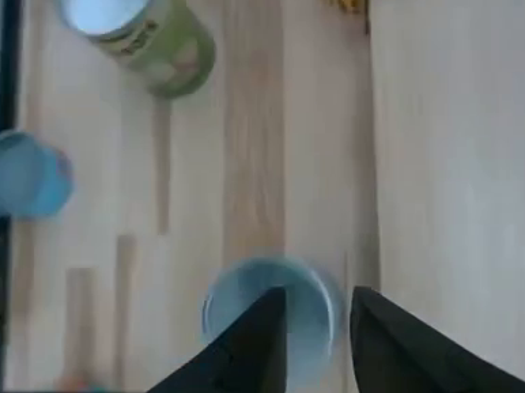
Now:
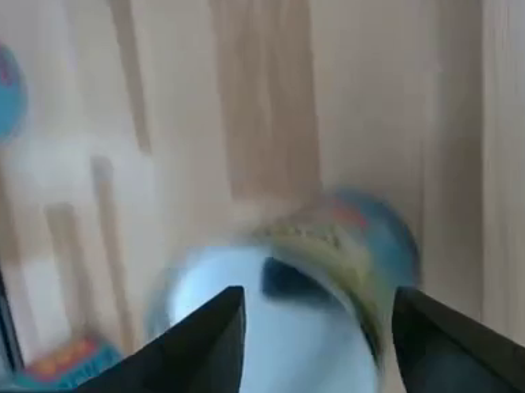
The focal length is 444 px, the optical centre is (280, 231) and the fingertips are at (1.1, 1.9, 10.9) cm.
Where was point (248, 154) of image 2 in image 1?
[236, 238]
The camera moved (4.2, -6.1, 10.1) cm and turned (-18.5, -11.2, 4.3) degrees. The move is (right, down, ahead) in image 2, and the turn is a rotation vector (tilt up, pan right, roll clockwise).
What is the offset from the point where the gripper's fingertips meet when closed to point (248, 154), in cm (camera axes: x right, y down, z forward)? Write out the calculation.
Same point in image 1: (236, 238)
Lens distortion: small
Without the rotation = (236, 238) rotated by (18.5, 11.2, -4.3) degrees = (319, 90)
Shift in x = 319 − 248 = 71 px
Pixels from centre = 319 − 280 = 39 px
Depth = (focal length × move right − pixels from centre × move ahead) / shift = (444 × 4.2 − 39 × 10.1) / 71 = (1864.8 − 393.9) / 71 = 1470.9 / 71 = 20.7 cm
Right of the camera = (x − centre x) × depth / focal length = (248 − 280) × 20.7 / 444 = -1.5 cm
Down from the camera = (y − centre y) × depth / focal length = (154 − 231) × 20.7 / 444 = -3.6 cm
From the fingertips = (right, down, depth) − fingertips = (-1.5, -3.6, 20.7) − (1.1, 1.9, 10.9) = (-2.6, -5.5, 9.8) cm
Between the fingers? no
